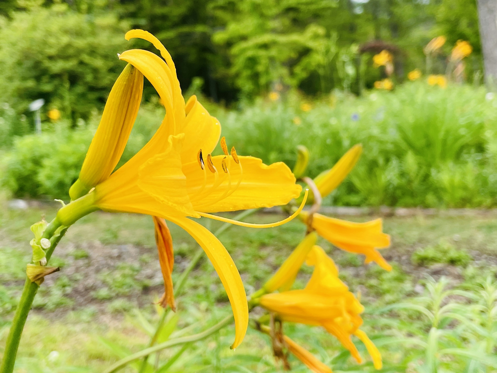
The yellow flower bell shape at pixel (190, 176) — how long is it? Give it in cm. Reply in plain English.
I'd put the yellow flower bell shape at pixel (190, 176) at 11.5 centimetres.
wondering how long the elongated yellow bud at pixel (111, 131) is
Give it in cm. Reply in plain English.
I'd guess 5.1 centimetres.
